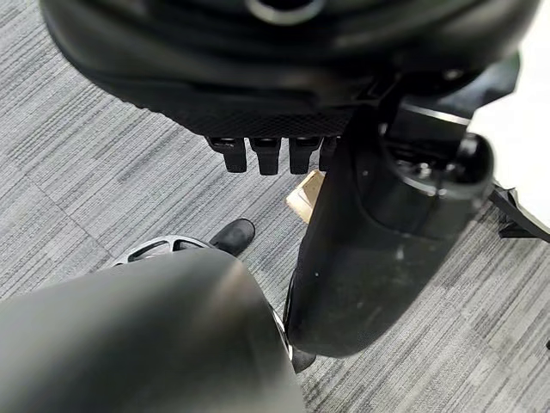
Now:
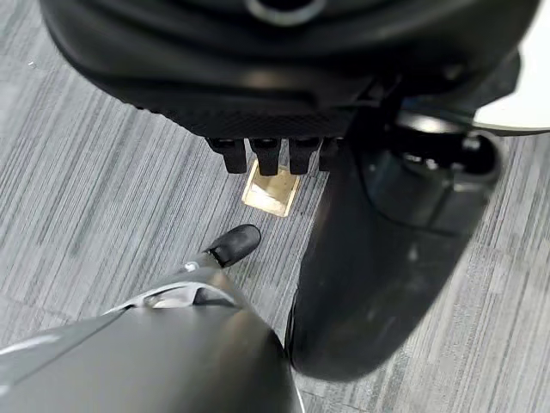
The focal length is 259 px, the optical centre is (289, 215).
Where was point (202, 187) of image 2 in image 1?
[256, 172]
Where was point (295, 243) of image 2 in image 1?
hidden
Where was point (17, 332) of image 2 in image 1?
[33, 229]
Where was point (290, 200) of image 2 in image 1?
hidden
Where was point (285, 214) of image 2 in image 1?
hidden
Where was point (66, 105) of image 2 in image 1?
hidden
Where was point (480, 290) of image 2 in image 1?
[469, 381]
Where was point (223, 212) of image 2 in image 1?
[264, 203]
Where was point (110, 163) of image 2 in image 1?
hidden
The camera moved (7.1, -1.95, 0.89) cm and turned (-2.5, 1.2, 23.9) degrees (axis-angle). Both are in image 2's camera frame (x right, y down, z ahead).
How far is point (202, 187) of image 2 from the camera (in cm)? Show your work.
Same point in image 1: (256, 172)
Lens distortion: small
With the camera's turn undone = (256, 172) rotated by (2.5, -1.2, -23.9) degrees = (233, 179)
Disparity in x = 233 − 202 = 31 px
Pixels from centre = 233 − 289 = -56 px
Depth = (focal length × move right − pixels from centre × move ahead) ÷ disparity = (259 × 7.1 − (-56) × 0.89) ÷ 31 = (1838.9 − (-49.84)) ÷ 31 = 1888.74 ÷ 31 = 60.9 cm
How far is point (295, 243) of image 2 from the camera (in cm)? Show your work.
Same point in image 1: hidden, so can't triangulate
Depth by eye ≈ 62.1 cm
